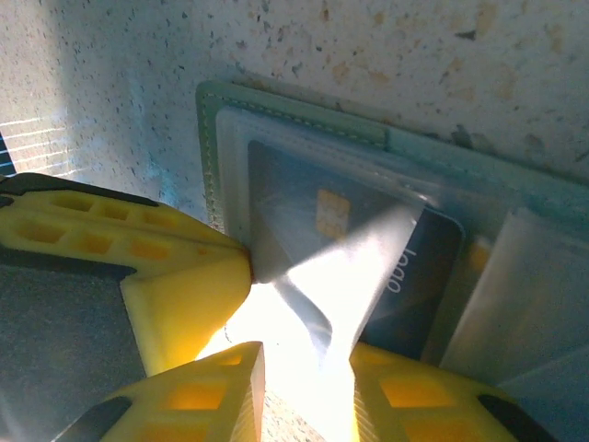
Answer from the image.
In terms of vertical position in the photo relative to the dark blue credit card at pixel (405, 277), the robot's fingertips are further down.
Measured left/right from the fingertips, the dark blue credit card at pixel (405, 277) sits 20 mm right.
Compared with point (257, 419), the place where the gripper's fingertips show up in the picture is higher.
